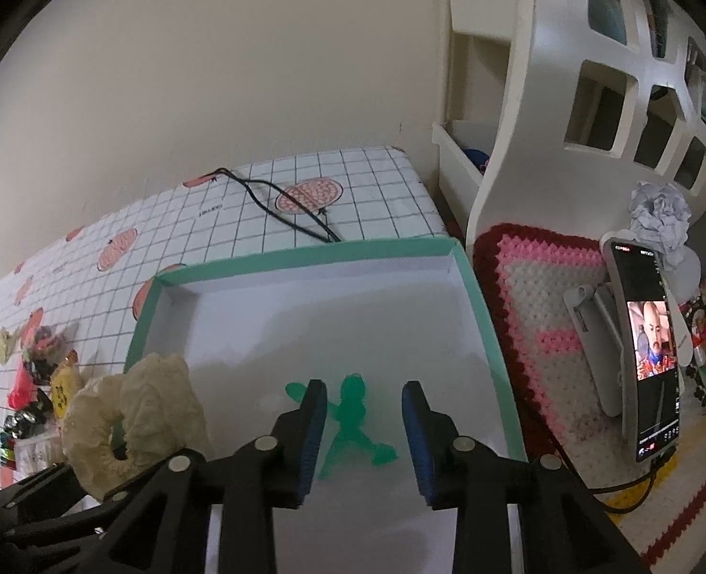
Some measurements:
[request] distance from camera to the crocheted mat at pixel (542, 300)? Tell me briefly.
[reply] I'd estimate 19.9 centimetres.
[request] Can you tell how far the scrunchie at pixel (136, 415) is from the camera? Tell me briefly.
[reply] 9.1 centimetres or so.
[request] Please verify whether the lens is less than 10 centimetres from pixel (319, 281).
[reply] nope
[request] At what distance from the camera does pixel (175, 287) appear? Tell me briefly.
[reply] Approximately 20.4 centimetres.
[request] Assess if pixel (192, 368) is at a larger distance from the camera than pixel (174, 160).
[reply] nope
